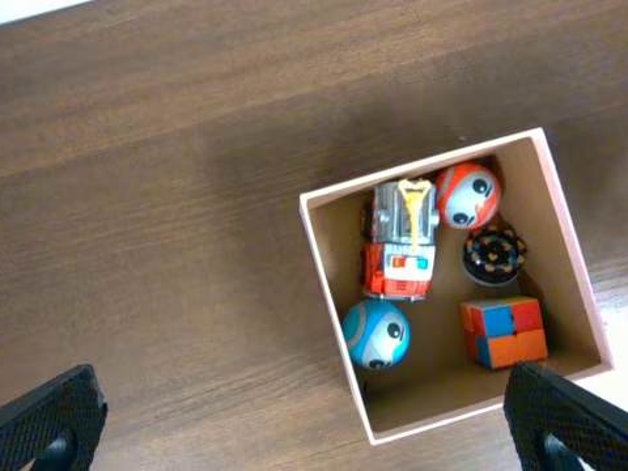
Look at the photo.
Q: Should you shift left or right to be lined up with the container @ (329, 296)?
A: Right
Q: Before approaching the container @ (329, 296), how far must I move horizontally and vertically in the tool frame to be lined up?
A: Right 1.5 centimeters; down 10.3 centimeters
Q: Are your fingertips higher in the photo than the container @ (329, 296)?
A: No
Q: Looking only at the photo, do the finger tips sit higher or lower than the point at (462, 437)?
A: Higher
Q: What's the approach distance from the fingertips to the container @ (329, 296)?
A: 18.7 centimeters
